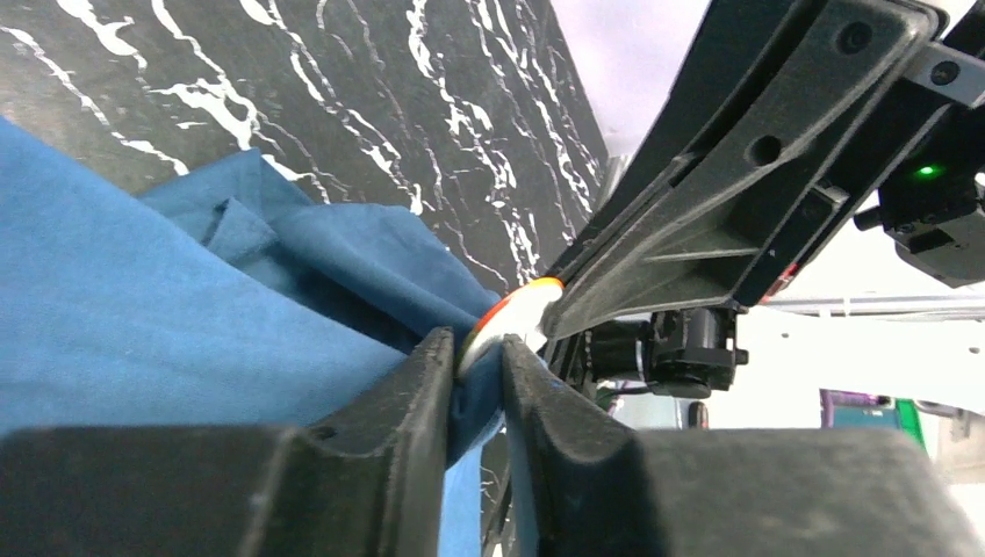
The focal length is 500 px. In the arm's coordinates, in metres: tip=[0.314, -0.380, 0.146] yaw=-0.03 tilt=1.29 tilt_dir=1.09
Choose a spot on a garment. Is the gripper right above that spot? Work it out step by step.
Garment: pixel (216, 302)
Going straight down, the gripper lands at: (237, 351)
Error right in the picture ≈ -0.044 m
Error up in the picture ≈ 0.012 m
Picture right, in the arm's axes = (cos(yaw), sin(yaw)) = (cos(-0.03), sin(-0.03)) = (1.000, -0.030)
Picture up, in the arm's axes = (-sin(yaw), cos(yaw)) = (0.030, 1.000)
Move = error right × picture right + error up × picture up = -0.044 × (1.000, -0.030) + 0.012 × (0.030, 1.000) = (-0.044, 0.013) m
New position = tip + move = (0.314, -0.380) + (-0.044, 0.013) = (0.270, -0.367) m
Distance to move = √((-0.044)² + 0.013²) = 0.046 m
Lined up (within 0.02 m)? 0.046 ≥ 0.02, so no
